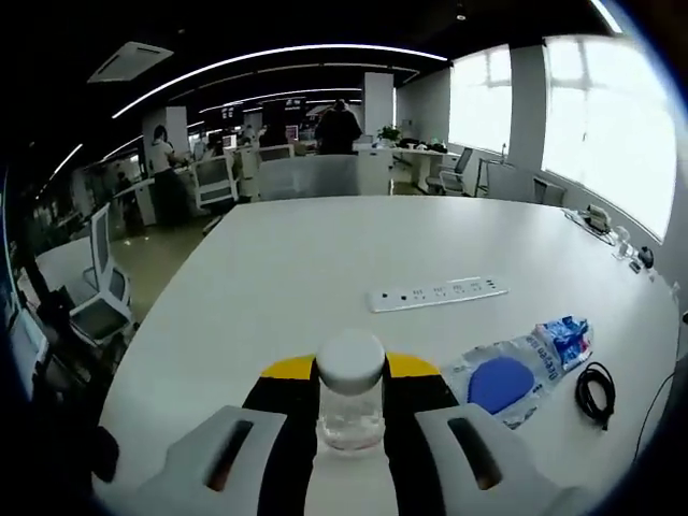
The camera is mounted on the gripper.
white power strip visible? Return a boolean. true
From where the camera sits, does pixel x=209, y=165 lie nearer than the white table at x=323, y=268? Return a boolean. If something is missing from the image, reply NOT_FOUND. false
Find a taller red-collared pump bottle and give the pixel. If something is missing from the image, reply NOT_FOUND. NOT_FOUND
I need to know if pixel x=331, y=357 is closer than 6 centimetres to the camera. Return a boolean. false
